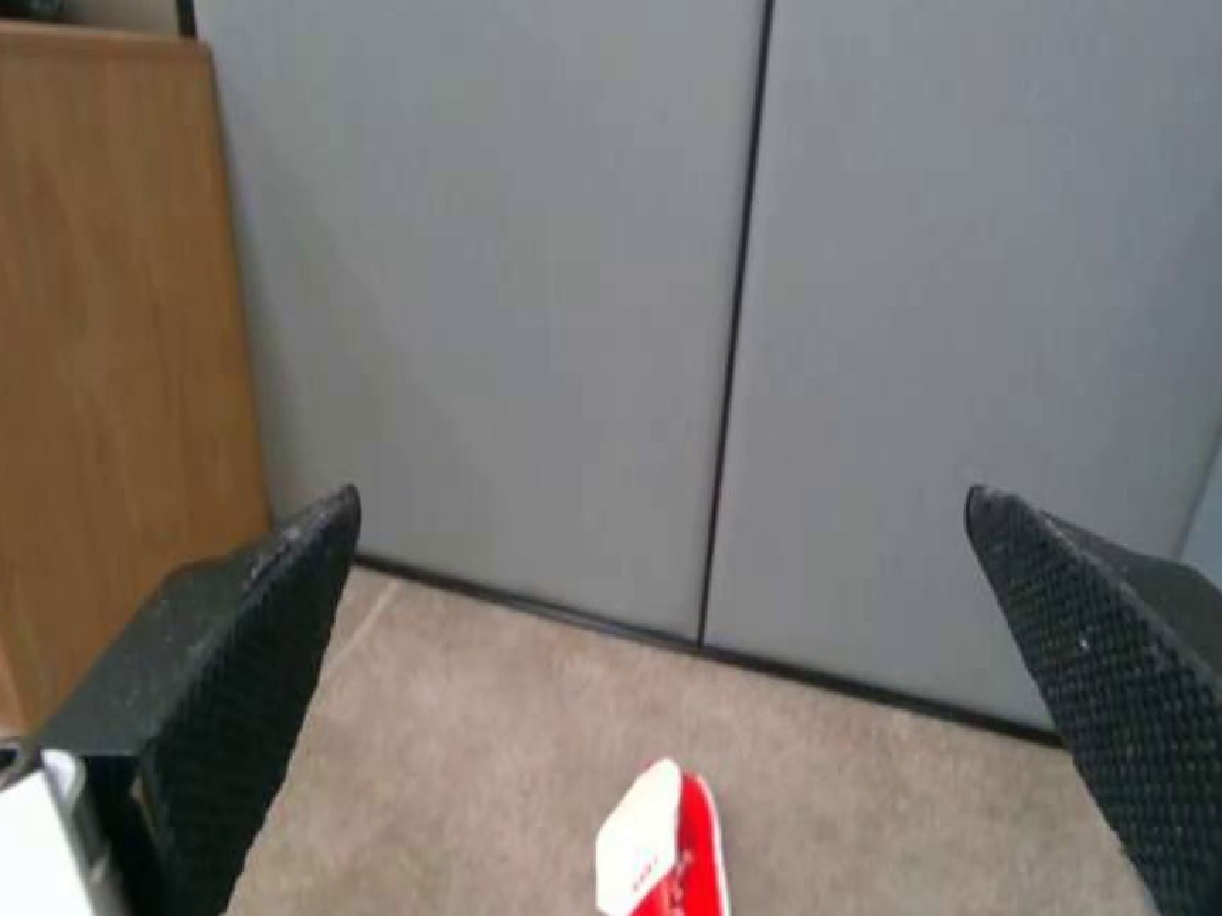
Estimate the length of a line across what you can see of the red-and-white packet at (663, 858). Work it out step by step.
Actual span ≈ 9.9 cm
Edges: (596, 864), (721, 853)
Span in pixels = √((721 − 596)² + (864 − 853)²) = 125 px
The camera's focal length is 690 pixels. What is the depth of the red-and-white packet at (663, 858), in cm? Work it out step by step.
Distance from the camera = focal length × actual span ÷ span in pixels = 690 × 9.9 ÷ 125 = 54.6 cm
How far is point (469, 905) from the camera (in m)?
0.516
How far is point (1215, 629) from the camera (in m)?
0.081
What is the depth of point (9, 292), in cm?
53.7
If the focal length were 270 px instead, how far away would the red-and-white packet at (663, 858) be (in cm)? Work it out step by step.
Distance from the camera = focal length × actual span ÷ span in pixels = 270 × 9.9 ÷ 125 = 21.4 cm
